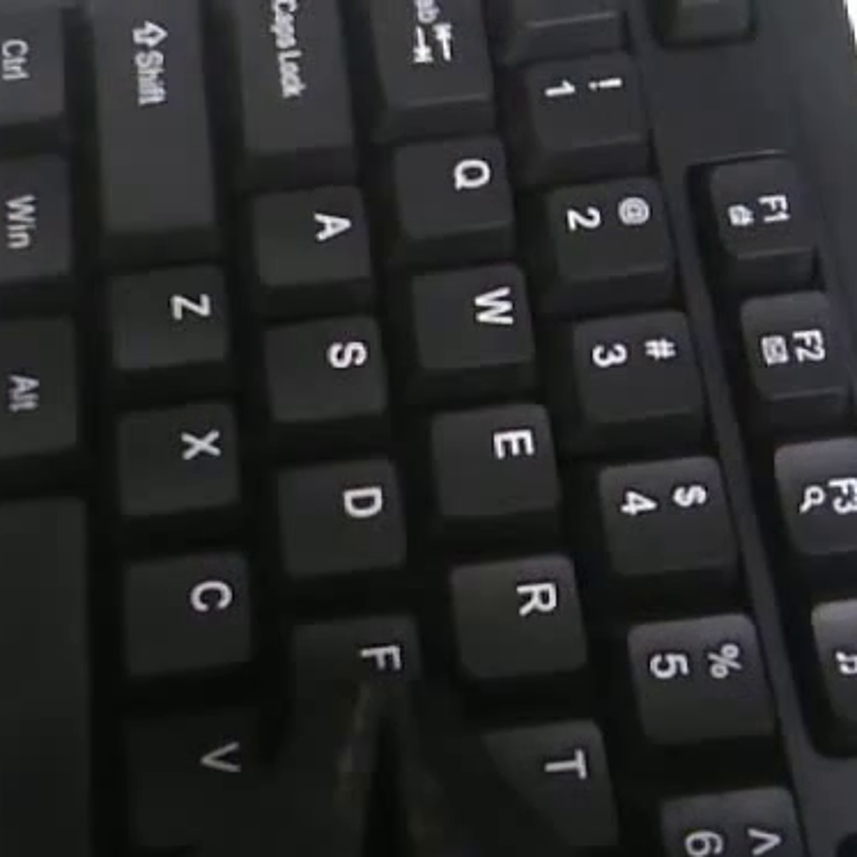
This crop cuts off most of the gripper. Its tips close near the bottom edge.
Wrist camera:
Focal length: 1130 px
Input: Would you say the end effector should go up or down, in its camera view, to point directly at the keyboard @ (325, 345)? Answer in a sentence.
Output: For the jaws to point directly at the keyboard @ (325, 345), the camera frame direction is up.
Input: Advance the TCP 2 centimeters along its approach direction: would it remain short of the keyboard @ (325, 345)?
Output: Yes.
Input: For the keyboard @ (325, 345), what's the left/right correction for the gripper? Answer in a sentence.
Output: In the left-right direction, the keyboard @ (325, 345) is displaced from the claw by 0.7 centimeters to the left.
